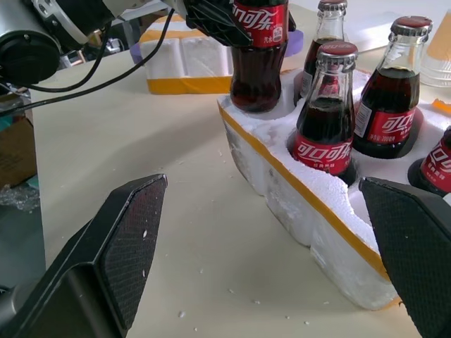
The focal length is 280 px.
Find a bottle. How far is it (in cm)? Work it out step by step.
Position in the image: (390, 94)
Endpoints: (374, 156), (410, 16)
Span in pixels = √((410 - 374)² + (156 - 16)²) = 145 px
Real span ≈ 11.4 cm
Distance from the camera = focal length × real span / span in pixels = 280 × 11.4 / 145 = 22.0 cm
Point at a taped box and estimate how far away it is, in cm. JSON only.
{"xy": [323, 213], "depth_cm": 20.6}
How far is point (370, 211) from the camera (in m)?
0.096
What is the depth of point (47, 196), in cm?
39.1
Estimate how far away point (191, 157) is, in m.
0.406
